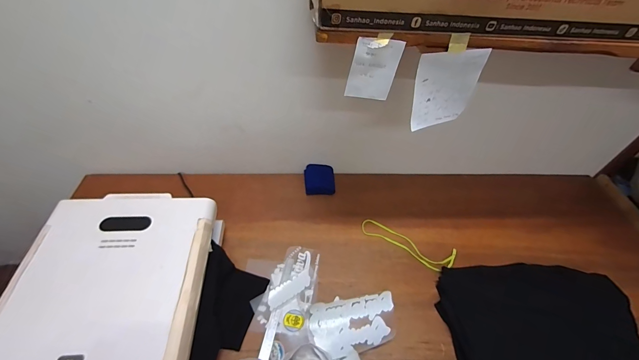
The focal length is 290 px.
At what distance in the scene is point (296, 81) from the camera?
41.52 inches

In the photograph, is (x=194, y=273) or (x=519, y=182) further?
(x=519, y=182)

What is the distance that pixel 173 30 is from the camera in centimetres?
83.8

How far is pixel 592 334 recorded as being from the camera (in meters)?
0.76

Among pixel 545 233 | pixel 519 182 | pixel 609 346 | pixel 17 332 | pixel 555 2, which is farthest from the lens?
pixel 519 182

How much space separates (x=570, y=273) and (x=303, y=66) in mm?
1045

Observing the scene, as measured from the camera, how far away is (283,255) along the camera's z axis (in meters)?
0.91

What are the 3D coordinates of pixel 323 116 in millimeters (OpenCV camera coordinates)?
(16, -244, 1111)

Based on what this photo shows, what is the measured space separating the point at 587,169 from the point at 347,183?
38.85 inches

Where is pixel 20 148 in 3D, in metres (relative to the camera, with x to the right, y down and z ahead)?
(-1.405, -0.150, 1.367)

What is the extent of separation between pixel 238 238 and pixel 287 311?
27.3 centimetres

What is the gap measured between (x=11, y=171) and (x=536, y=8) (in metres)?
2.08

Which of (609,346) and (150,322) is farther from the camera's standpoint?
(609,346)

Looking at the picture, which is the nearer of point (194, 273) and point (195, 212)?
point (194, 273)

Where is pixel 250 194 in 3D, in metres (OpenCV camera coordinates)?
(-0.249, 0.052, 1.045)

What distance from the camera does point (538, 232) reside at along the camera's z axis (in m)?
1.03

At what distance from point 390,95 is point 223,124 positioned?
0.62 metres

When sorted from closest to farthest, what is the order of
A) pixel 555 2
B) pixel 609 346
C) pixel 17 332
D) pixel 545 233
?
1. pixel 555 2
2. pixel 17 332
3. pixel 609 346
4. pixel 545 233

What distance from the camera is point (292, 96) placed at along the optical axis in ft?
3.52

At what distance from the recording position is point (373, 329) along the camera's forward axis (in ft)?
2.55

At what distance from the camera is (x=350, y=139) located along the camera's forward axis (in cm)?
113.9

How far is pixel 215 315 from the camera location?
74.1 centimetres

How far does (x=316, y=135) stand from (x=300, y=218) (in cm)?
34.1
